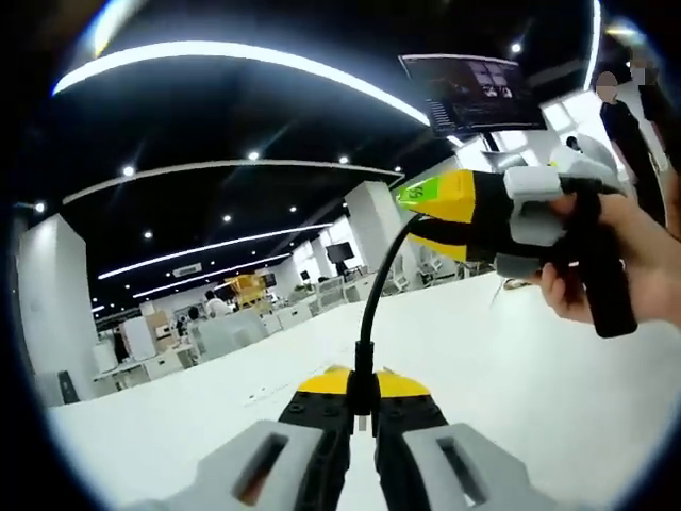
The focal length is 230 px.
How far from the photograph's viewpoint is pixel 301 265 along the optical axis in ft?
19.023

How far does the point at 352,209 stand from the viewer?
4610mm

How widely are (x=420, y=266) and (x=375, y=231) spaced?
46.96 inches

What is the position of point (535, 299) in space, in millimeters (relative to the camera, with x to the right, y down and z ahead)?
(326, 69, 312)

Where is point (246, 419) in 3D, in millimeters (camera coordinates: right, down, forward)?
(-175, 248, 254)

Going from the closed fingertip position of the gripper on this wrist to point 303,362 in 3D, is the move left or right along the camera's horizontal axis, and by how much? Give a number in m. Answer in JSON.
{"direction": "left", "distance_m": 0.122}

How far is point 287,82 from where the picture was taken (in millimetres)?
1641

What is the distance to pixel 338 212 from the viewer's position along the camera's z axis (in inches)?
229.29

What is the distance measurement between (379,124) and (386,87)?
76.6cm

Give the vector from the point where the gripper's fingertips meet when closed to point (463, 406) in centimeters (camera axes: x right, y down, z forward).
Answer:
(11.0, 9.6, 5.1)

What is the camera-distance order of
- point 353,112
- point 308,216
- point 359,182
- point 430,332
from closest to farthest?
point 430,332, point 353,112, point 359,182, point 308,216

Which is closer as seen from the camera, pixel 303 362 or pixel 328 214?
pixel 303 362

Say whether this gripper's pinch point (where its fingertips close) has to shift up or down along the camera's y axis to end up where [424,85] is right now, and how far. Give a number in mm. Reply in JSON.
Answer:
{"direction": "up", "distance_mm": 643}

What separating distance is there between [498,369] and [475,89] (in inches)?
34.08

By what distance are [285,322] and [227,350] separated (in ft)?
3.687

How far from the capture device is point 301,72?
1.581 metres

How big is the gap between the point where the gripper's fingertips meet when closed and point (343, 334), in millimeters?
504

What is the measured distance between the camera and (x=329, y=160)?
3.481 metres

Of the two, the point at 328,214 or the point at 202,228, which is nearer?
the point at 202,228

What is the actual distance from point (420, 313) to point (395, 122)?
328.8cm

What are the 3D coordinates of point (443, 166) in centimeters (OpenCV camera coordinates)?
(194.8, -217.6, 454.9)

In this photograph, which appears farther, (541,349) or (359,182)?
(359,182)

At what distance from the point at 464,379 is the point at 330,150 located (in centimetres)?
360.3

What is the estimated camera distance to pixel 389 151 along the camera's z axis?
12.383 ft

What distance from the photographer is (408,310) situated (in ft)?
2.056

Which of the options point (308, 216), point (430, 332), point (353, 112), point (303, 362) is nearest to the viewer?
point (430, 332)

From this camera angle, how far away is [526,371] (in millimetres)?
172
